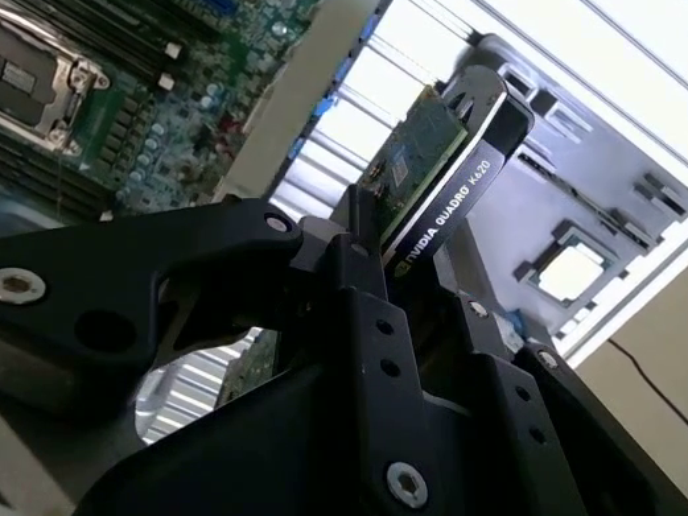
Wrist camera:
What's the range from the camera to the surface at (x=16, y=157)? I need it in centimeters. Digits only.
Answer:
37.9
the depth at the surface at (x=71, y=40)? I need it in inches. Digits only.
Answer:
13.1
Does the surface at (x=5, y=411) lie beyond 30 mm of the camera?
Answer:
Yes.
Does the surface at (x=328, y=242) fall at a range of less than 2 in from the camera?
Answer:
No.
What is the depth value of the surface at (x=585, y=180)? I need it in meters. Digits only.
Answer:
0.386
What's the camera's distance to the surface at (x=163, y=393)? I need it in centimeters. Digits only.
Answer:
31.8
